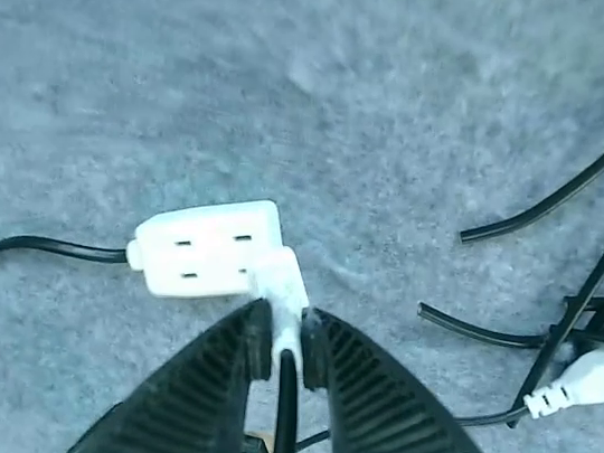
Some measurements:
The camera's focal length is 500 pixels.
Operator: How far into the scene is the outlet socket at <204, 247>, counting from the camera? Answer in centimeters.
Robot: 18
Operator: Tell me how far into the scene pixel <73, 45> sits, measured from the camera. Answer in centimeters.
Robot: 19
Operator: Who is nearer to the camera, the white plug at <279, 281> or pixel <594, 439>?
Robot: white plug at <279, 281>
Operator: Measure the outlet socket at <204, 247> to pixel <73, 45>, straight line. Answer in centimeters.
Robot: 9
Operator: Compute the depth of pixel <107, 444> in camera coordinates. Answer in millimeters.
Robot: 83
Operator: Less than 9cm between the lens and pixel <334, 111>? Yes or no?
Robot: no
